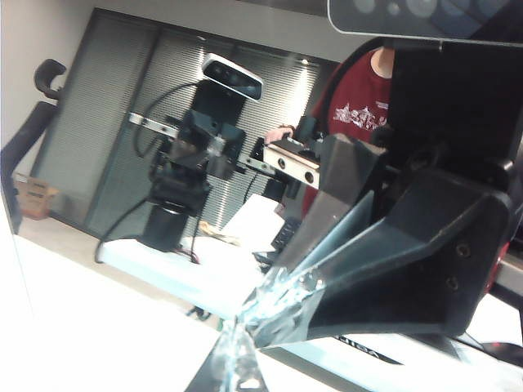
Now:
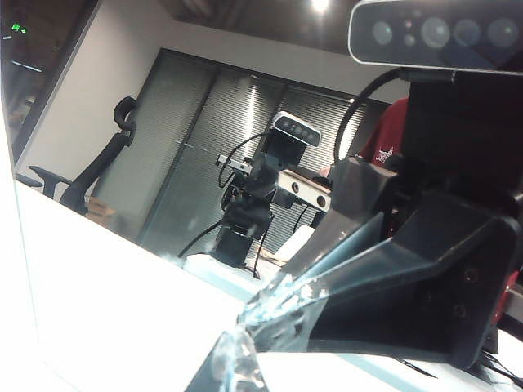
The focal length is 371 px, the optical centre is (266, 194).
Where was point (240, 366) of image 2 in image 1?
on the gripper
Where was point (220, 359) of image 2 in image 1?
on the gripper
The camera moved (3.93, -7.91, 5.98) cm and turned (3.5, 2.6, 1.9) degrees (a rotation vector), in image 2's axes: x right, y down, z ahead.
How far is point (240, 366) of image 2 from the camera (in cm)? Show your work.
In image 1: it moves with the camera, so can't triangulate
Depth: about 8.2 cm
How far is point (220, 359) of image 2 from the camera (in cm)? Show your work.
In image 1: it moves with the camera, so can't triangulate
Depth: about 8.4 cm
